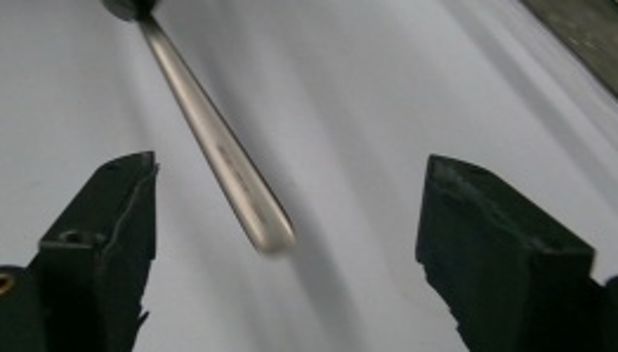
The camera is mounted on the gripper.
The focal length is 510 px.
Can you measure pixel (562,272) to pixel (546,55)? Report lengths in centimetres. Straight line: 18.0 centimetres.
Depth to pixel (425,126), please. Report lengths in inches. Pixel (425,126) sits about 8.3 inches away.
